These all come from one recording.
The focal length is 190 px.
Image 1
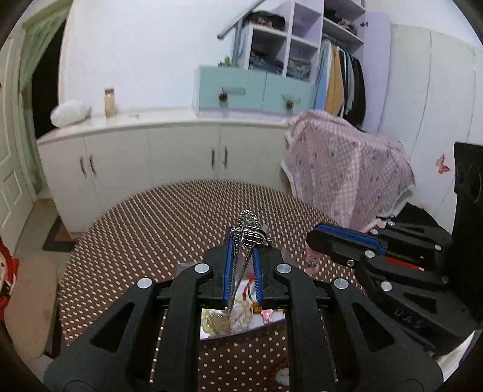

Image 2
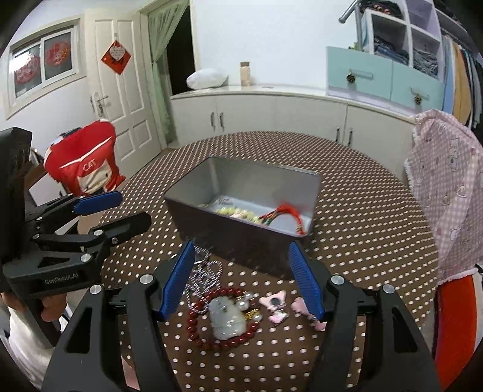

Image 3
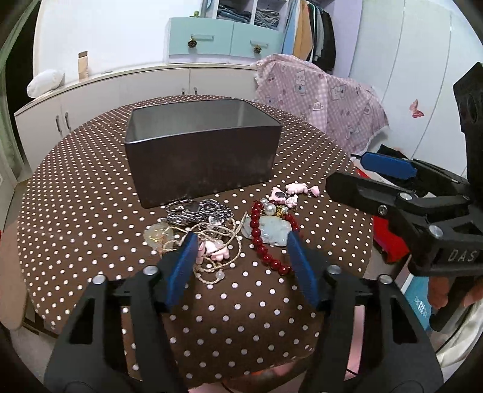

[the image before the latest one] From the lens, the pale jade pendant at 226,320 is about 0.131 m away.
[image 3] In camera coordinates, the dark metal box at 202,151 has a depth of 0.146 m.
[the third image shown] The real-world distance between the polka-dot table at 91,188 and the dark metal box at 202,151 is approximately 0.142 m.
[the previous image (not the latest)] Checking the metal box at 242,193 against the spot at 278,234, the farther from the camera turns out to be the metal box at 242,193.
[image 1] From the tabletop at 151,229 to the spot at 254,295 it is 0.217 m.
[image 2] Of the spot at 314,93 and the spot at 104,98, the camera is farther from the spot at 104,98.
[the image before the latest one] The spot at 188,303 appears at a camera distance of 0.149 m.
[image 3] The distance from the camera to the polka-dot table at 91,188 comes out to 0.159 m.
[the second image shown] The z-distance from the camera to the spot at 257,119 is 0.988 m.
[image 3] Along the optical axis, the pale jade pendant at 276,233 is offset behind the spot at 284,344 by 0.063 m.
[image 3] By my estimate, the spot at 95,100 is 0.646 m from the camera.
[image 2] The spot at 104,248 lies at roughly 0.095 m from the camera.
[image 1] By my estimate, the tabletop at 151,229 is 0.311 m from the camera.
